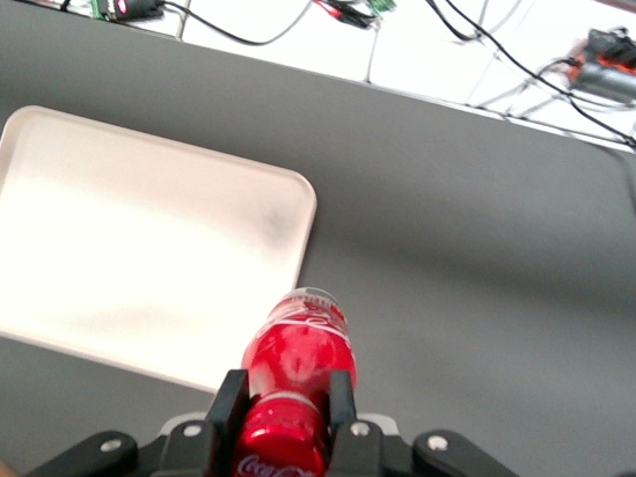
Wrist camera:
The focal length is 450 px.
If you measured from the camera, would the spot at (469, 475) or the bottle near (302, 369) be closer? the spot at (469, 475)
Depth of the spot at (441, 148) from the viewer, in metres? 0.539 m
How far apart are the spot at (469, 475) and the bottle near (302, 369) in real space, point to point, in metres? 0.068 m
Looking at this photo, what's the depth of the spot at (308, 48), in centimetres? 54.9 cm
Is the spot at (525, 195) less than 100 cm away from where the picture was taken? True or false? true
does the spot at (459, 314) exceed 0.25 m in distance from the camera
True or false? true
